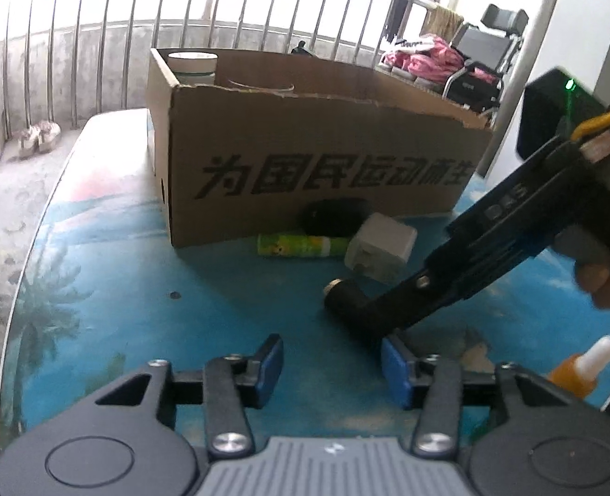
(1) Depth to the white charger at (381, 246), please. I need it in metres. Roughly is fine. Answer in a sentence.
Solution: It's about 0.24 meters away.
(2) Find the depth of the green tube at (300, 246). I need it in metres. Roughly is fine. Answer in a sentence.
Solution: It's about 0.25 meters away.
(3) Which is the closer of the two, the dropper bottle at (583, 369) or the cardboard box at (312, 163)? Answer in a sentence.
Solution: The dropper bottle is nearer.
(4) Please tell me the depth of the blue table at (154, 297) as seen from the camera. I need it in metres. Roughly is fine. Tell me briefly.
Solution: Approximately 0.20 meters.
